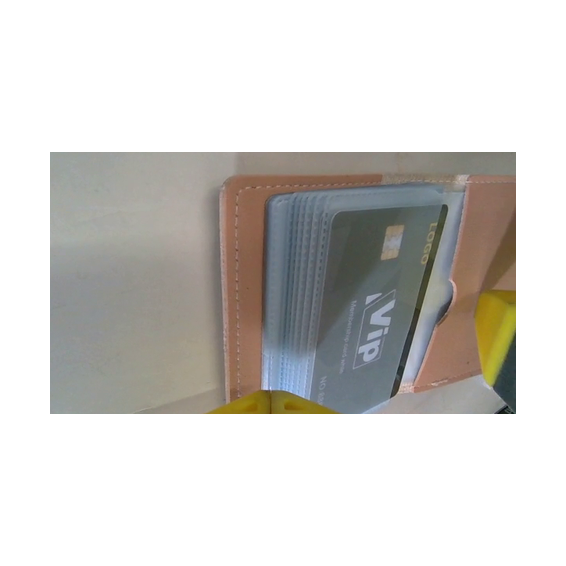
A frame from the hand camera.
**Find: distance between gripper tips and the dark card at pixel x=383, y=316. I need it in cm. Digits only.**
4.9

